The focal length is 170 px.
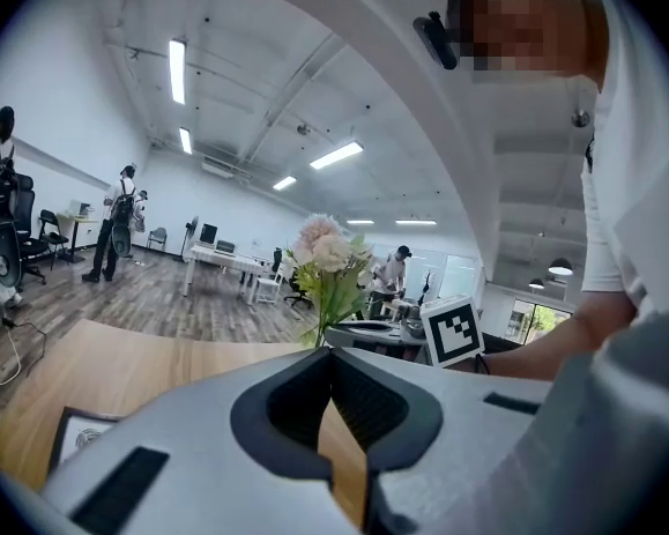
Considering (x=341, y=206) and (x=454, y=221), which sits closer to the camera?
(x=454, y=221)

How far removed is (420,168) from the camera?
3.243 metres

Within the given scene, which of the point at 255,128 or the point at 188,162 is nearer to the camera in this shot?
the point at 255,128

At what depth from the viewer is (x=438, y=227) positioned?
4.889 m

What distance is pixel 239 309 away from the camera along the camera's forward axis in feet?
8.174

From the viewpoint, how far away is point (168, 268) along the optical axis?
2.871 meters

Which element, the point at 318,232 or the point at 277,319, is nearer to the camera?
the point at 318,232

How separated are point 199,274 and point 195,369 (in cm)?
410.8

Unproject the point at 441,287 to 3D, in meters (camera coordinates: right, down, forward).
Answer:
(3.088, 0.569, 4.591)

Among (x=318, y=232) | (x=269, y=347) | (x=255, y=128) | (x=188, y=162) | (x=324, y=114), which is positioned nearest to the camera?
(x=318, y=232)

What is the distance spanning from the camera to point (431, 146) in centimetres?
252.3

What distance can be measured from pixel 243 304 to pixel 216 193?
379.3cm

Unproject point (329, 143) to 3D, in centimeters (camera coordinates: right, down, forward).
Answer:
(-7.6, -260.6, 320.6)

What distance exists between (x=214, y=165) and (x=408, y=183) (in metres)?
5.224

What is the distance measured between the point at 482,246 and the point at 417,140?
2.234 metres

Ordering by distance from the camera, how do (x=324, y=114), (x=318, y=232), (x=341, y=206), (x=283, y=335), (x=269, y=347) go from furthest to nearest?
(x=341, y=206)
(x=324, y=114)
(x=283, y=335)
(x=269, y=347)
(x=318, y=232)

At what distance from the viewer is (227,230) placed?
184.45 inches

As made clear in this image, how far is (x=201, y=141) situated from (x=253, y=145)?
5.226 ft

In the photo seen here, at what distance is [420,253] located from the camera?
16.803ft

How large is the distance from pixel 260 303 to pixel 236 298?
1.485ft

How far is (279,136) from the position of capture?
123.94 inches

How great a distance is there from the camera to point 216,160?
3.613 meters

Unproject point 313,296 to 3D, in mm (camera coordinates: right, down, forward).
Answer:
(-28, 39, 234)
